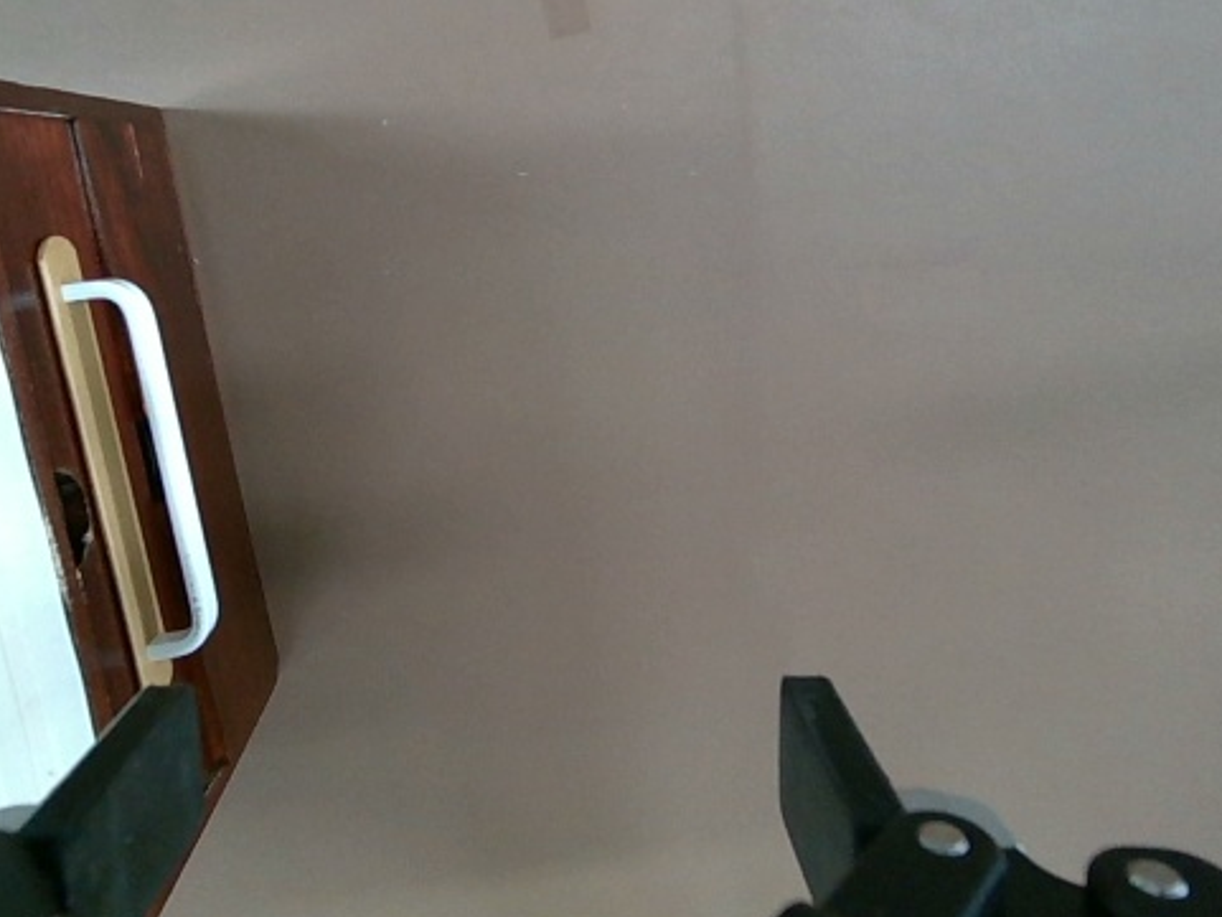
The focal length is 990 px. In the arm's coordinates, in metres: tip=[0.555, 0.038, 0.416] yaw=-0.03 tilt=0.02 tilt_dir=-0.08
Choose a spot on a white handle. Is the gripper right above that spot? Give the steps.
White handle: pixel (128, 295)
Spot straight below the gripper: (520, 304)
Error right in the image ≈ -0.162 m
Error up in the image ≈ 0.029 m
Image right, in the arm's axes = (cos(yaw), sin(yaw)) = (cos(-0.03), sin(-0.03)) = (1.000, -0.030)
Image up, in the arm's axes = (-sin(yaw), cos(yaw)) = (0.030, 1.000)
Move = error right * image right + error up * image up = -0.162 * (1.000, -0.030) + 0.029 * (0.030, 1.000) = (-0.161, 0.034) m
New position = tip + move = (0.555, 0.038) + (-0.161, 0.034) = (0.394, 0.072) m
Distance to move = sqrt((-0.161)^2 + 0.034^2) = 0.165 m
Lined up (within 0.02 m)? 0.165 >= 0.02, so no
